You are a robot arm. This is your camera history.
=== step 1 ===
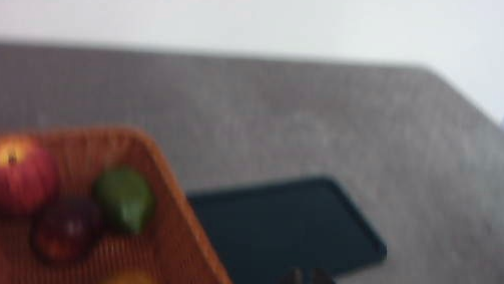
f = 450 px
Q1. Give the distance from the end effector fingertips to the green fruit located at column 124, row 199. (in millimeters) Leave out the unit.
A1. 374

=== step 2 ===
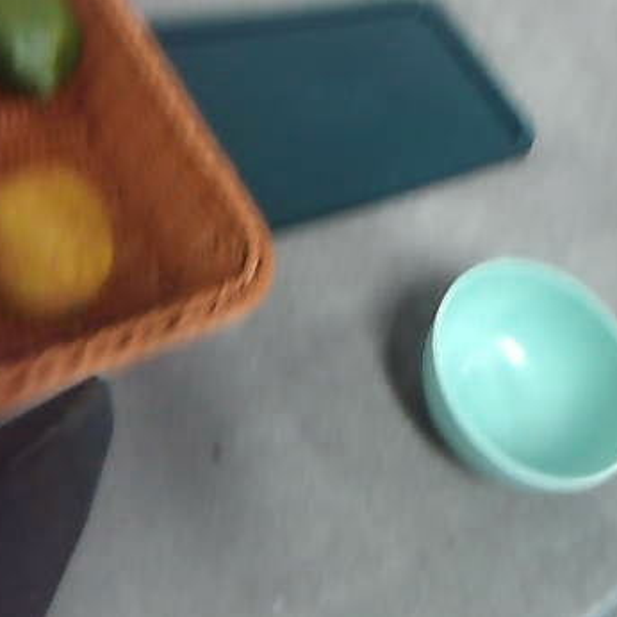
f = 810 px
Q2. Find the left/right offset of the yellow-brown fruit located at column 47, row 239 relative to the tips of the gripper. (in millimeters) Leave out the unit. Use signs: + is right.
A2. -154

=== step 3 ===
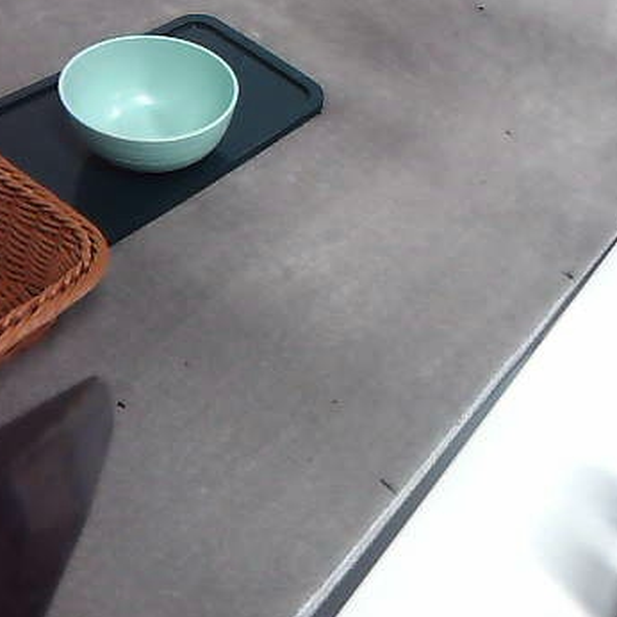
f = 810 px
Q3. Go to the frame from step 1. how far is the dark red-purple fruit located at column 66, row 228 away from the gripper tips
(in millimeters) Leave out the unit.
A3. 350

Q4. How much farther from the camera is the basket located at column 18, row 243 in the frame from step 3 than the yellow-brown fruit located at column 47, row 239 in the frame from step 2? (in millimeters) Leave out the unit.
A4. 152

